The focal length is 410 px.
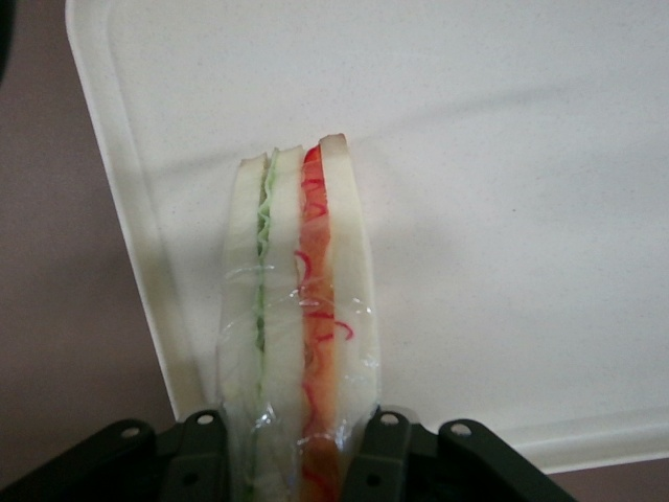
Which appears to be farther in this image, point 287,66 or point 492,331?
point 492,331

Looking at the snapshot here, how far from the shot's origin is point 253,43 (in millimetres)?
176

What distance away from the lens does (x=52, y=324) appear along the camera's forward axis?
20.4 cm

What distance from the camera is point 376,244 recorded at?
7.54 inches

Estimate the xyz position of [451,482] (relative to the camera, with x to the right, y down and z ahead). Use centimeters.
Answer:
(2.9, 5.7, 10.2)

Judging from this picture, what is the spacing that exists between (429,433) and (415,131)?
126 mm

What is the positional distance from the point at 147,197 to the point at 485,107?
0.523ft

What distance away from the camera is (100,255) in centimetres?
19.7

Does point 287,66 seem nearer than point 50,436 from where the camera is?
Yes

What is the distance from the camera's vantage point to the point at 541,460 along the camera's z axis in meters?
0.21

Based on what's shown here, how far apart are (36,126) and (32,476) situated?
161 millimetres

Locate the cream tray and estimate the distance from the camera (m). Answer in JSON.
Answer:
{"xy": [502, 209], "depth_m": 0.187}

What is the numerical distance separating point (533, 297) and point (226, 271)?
0.479 ft

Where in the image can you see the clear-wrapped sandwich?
(298,314)

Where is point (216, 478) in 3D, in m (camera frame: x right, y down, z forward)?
(-0.026, 0.048, 0.087)

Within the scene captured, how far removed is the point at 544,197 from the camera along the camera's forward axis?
186mm

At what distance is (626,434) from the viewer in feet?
0.68

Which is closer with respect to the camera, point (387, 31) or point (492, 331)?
point (387, 31)

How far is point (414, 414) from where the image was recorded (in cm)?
20.7
